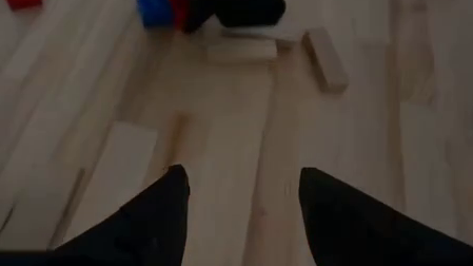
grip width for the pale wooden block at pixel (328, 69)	3 centimeters
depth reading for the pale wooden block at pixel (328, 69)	35 centimeters
